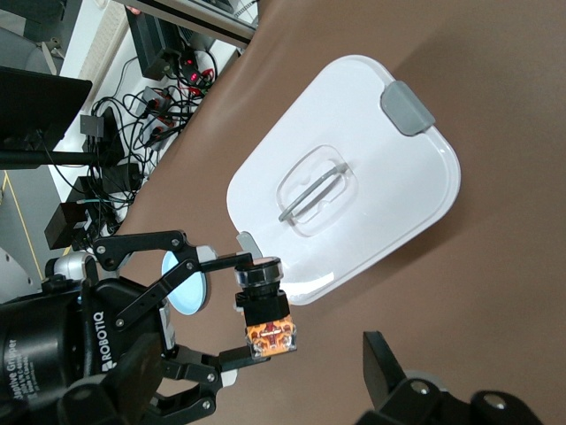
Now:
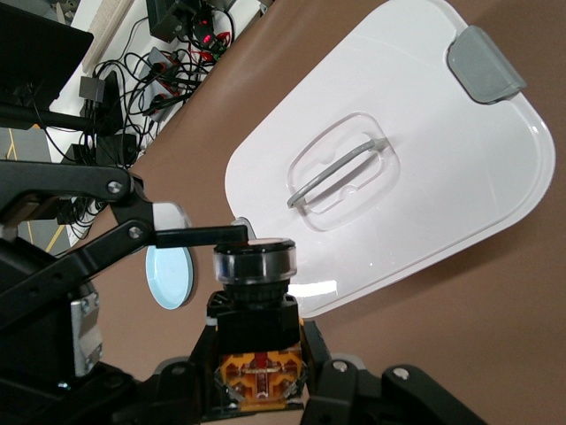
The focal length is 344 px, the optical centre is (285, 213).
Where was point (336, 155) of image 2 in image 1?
[311, 178]
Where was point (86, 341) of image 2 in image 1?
[168, 330]
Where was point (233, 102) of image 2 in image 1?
[222, 130]
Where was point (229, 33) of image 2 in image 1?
[212, 69]
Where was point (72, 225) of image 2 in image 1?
[86, 250]
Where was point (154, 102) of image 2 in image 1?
[153, 135]
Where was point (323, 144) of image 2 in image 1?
[300, 170]
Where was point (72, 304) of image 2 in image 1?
[160, 310]
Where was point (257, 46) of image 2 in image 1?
[238, 81]
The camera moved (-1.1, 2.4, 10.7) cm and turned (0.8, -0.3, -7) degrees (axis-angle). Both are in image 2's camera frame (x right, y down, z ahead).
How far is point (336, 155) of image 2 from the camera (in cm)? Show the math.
Match in image 1: (311, 178)
Lens distortion: small
With the camera's turn undone = (311, 178) rotated by (-0.8, 0.3, 7) degrees = (317, 186)
Parallax in y = 186 - 155 = 31 px
Pixels from centre = 186 - 213 = -27 px
Depth = (focal length * move down - pixels from centre * move ahead) / parallax = (344 * 2.4 - (-27) * 10.7) / 31 = (825.6 - (-288.9)) / 31 = 1114.5 / 31 = 36.0 cm
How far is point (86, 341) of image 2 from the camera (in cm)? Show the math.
Match in image 1: (168, 330)
Lens distortion: small
With the camera's turn undone = (168, 330) rotated by (-0.8, 0.3, 7) degrees = (156, 320)
Parallax in x = 156 - 86 = 70 px
Pixels from centre = 156 - 285 = -129 px
Depth = (focal length * move right - pixels from centre * move ahead) / parallax = (344 * (-1.1) - (-129) * 10.7) / 70 = (-378.4 - (-1380.3)) / 70 = 1001.9 / 70 = 14.3 cm
